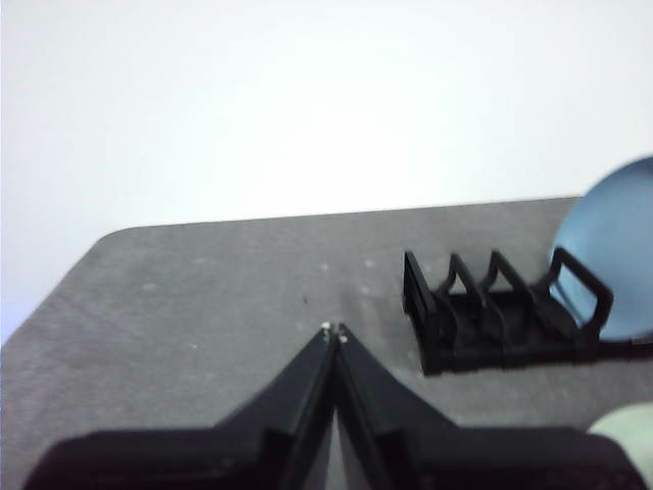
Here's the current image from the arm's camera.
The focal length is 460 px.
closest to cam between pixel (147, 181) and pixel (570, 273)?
Measured from the camera, the closer of pixel (147, 181) and pixel (570, 273) is pixel (570, 273).
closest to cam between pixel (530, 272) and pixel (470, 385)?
Measured from the camera, the closer of pixel (530, 272) and pixel (470, 385) is pixel (470, 385).
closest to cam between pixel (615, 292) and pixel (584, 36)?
Measured from the camera, the closer of pixel (615, 292) and pixel (584, 36) is pixel (615, 292).
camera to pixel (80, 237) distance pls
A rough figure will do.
Pixel (80, 237) lies at roughly 813 millimetres from the camera.
